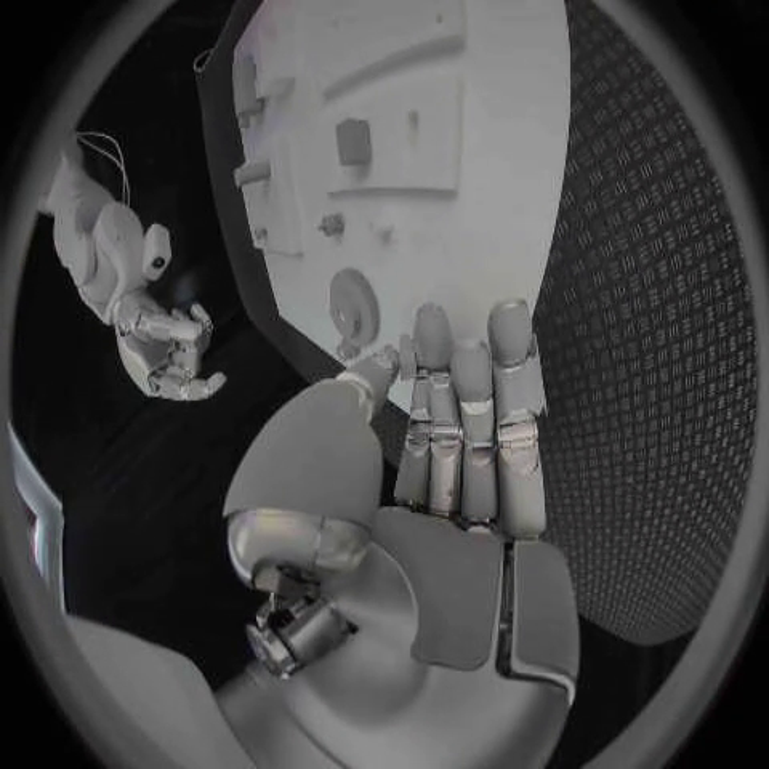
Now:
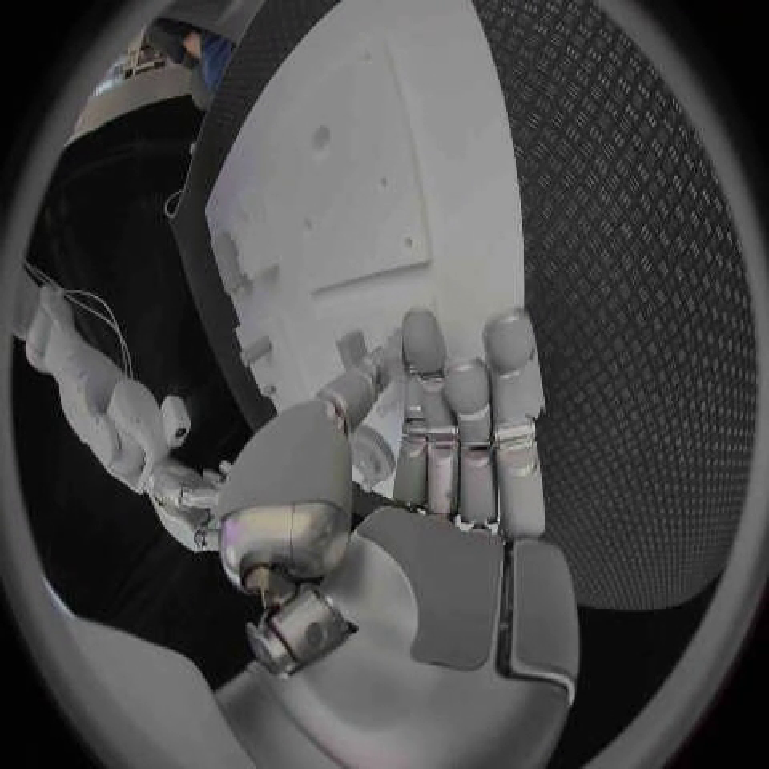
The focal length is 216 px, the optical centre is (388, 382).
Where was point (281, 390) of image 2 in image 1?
[272, 234]
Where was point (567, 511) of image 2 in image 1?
[582, 456]
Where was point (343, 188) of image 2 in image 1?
out of view
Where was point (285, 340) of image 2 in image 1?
[286, 164]
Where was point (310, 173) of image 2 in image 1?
out of view
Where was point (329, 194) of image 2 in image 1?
out of view
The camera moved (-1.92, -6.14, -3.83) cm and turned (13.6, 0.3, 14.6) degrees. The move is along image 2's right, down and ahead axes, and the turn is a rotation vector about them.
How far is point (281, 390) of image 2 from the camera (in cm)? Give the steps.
Same point in image 1: (272, 234)
Lens distortion: too large to triangulate
Depth ≈ 28.5 cm
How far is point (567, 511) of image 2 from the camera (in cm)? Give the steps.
Same point in image 1: (582, 456)
Lens distortion: too large to triangulate
Depth ≈ 13.7 cm
